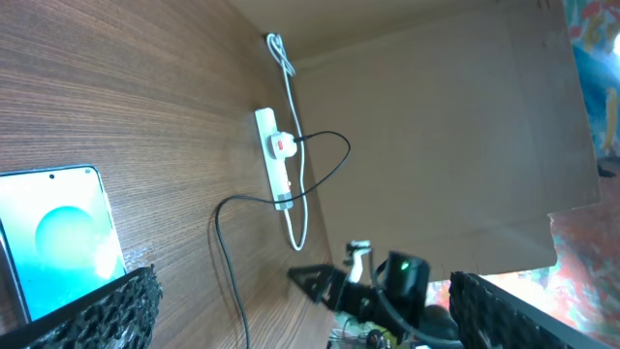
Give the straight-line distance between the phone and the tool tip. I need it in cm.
roughly 19.5 cm

